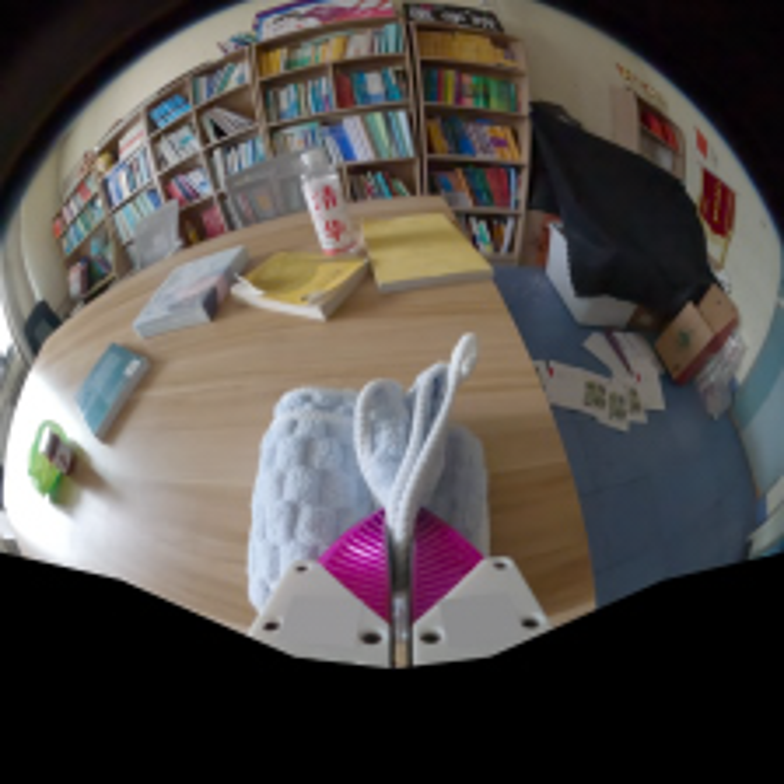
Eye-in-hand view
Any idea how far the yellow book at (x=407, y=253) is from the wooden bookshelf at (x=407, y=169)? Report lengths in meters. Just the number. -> 1.421
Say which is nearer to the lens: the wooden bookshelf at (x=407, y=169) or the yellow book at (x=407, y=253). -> yellow book
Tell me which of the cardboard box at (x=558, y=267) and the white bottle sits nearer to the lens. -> white bottle
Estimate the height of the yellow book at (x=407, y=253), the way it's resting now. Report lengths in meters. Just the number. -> 0.018
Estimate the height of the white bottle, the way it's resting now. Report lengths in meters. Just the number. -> 0.198
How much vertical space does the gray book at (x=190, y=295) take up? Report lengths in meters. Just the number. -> 0.044
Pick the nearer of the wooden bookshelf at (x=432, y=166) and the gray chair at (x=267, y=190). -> gray chair
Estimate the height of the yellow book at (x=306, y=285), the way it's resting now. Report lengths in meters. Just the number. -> 0.035
